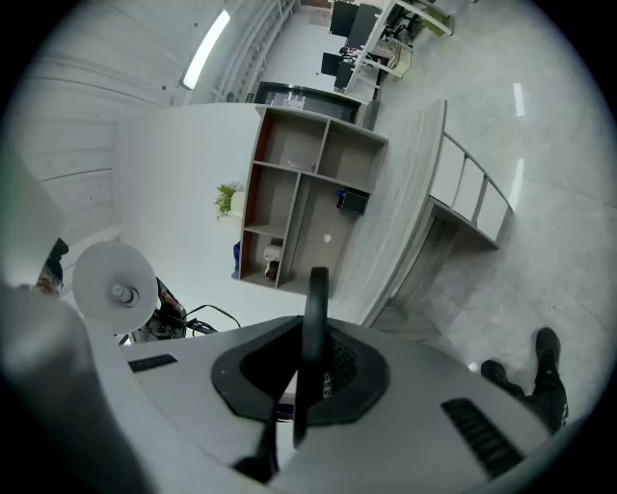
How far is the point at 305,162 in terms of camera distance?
2.196 ft

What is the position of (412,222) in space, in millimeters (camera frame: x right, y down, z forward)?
(273, -64, 340)

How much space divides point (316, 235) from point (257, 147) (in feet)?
1.729

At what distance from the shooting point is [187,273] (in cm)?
89.7

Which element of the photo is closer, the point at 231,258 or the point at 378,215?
the point at 378,215

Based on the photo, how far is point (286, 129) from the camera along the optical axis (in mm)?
607

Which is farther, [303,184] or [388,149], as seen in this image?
[303,184]

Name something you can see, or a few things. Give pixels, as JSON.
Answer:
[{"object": "lamp", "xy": [108, 280]}]

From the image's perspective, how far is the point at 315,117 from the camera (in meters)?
0.496

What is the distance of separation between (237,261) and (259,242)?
0.165 meters

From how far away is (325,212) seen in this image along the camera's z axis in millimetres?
759

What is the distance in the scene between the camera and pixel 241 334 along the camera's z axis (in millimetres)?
71

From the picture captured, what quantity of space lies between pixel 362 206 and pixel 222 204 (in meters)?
0.662

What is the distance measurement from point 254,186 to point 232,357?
719 millimetres

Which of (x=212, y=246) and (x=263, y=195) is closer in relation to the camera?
(x=263, y=195)

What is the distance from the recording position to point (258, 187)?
69.6cm

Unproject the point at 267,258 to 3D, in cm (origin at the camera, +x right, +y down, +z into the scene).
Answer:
(-22.4, 6.2, 75.9)

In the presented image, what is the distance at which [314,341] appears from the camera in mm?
75
